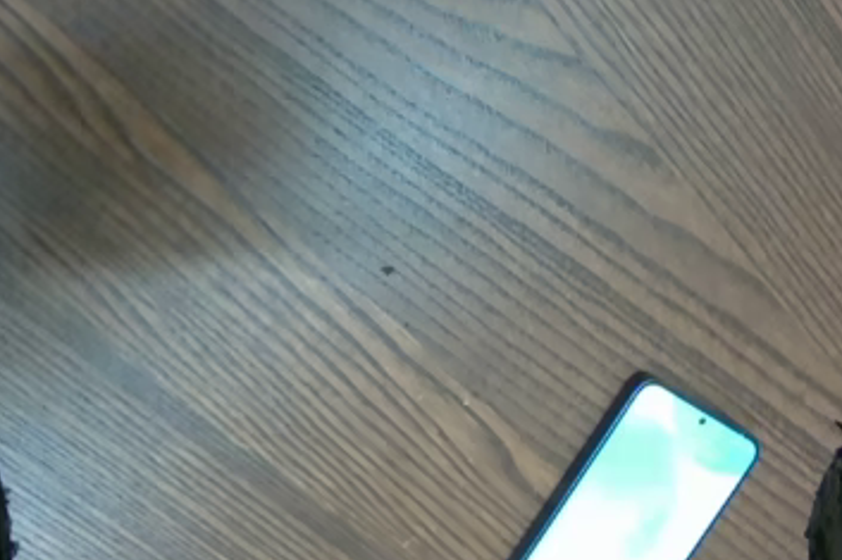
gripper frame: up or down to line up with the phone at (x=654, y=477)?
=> Down
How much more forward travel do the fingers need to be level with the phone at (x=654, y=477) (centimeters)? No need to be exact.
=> Roughly 18 centimeters
